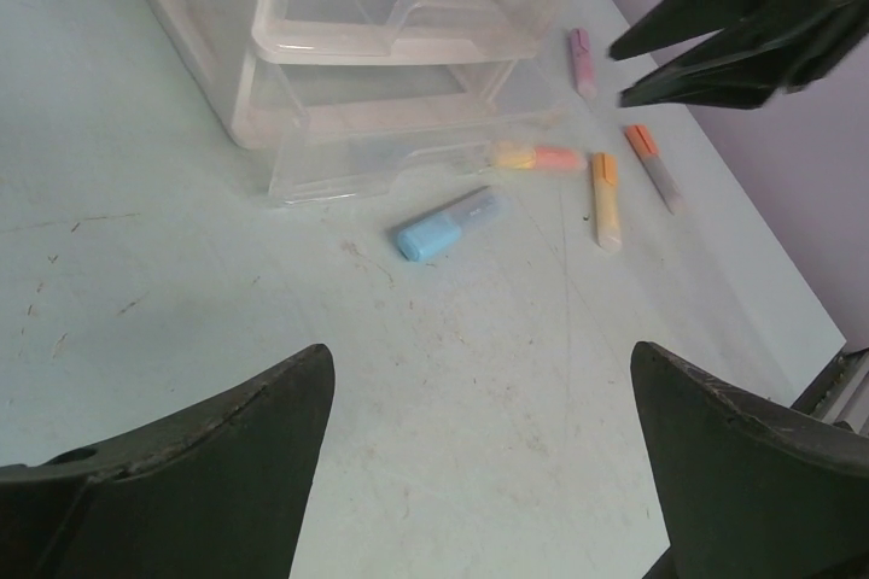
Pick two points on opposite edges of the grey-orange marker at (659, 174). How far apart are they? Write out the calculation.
Real size ~ 10.7 cm
Edges: (632, 124), (677, 206)
Size in the image = sqrt((677 - 632)**2 + (206 - 124)**2) = 94 px
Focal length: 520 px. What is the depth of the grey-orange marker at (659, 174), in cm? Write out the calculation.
Distance = focal length * real size / size in the image = 520 * 10.7 / 94 = 59.2 cm
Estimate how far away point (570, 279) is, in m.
0.43
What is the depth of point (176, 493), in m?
0.07
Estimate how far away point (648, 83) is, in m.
0.28
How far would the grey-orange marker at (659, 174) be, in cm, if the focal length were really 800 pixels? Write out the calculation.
Distance = focal length * real size / size in the image = 800 * 10.7 / 94 = 91.1 cm
